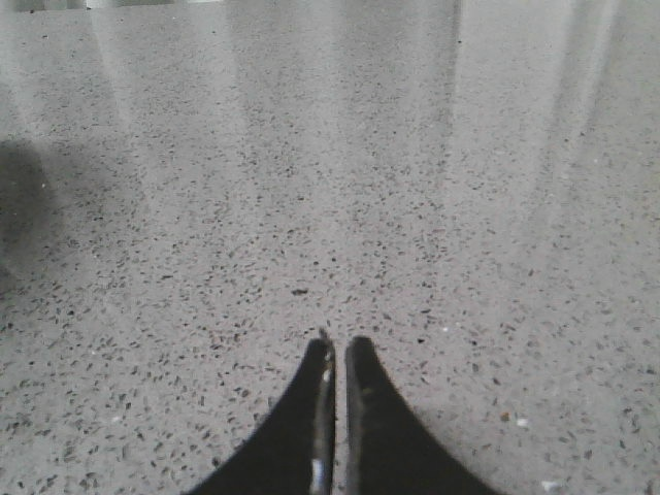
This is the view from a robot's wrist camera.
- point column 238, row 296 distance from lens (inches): 7.6
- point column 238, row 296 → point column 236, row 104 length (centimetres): 19.1
